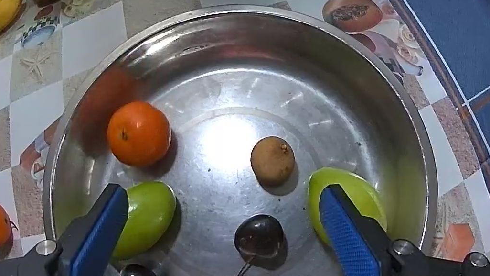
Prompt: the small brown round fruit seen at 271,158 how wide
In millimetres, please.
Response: 24

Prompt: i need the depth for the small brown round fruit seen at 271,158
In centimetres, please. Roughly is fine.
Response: 16

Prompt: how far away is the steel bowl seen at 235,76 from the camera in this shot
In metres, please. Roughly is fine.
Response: 0.20

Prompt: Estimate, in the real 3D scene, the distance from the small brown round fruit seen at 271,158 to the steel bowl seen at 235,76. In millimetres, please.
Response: 70

